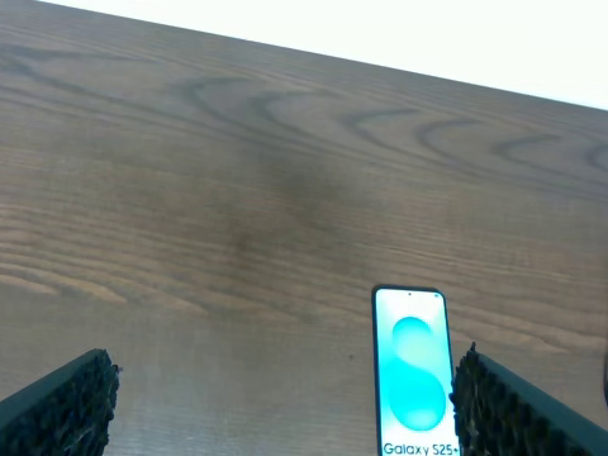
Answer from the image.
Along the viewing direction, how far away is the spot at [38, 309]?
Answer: 35.1 centimeters.
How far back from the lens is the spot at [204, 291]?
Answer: 38.6 centimeters.
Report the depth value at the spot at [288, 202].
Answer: 44.2 centimeters.
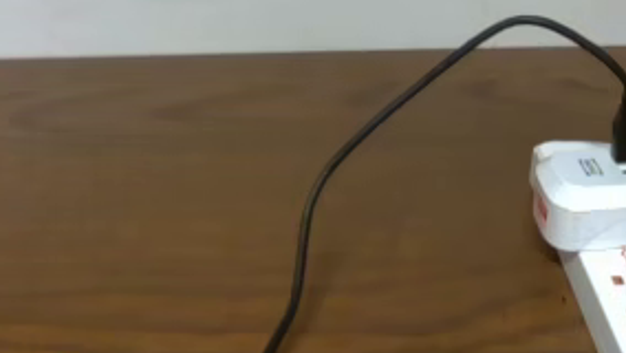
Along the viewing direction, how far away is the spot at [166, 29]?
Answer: 61.9 centimeters.
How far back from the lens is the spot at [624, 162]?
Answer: 33.1 centimeters.
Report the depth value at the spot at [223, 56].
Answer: 62.3 centimeters.
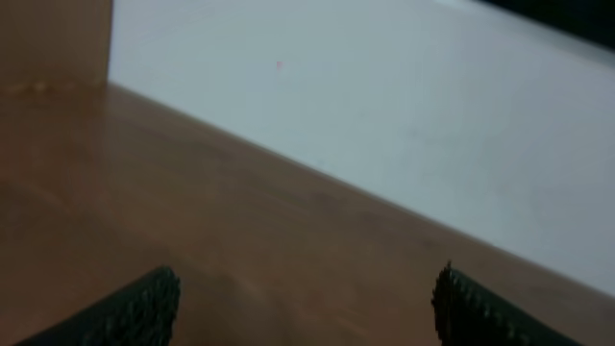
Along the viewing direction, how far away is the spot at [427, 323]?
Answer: 36.9 centimeters.
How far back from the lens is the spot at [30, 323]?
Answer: 22.7 centimeters.
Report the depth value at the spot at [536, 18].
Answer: 47.2 centimeters.
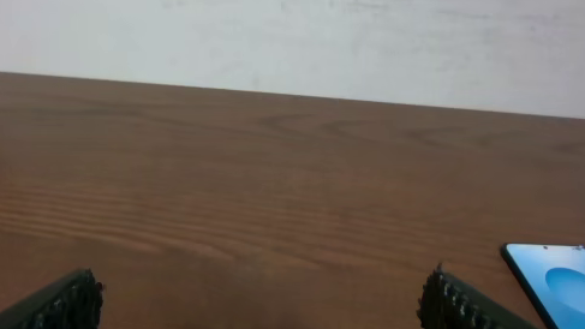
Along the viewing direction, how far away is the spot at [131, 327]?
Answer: 26.2 centimeters.
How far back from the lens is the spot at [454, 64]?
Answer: 58.7 centimeters.
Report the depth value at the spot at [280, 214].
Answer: 37.7 centimeters.
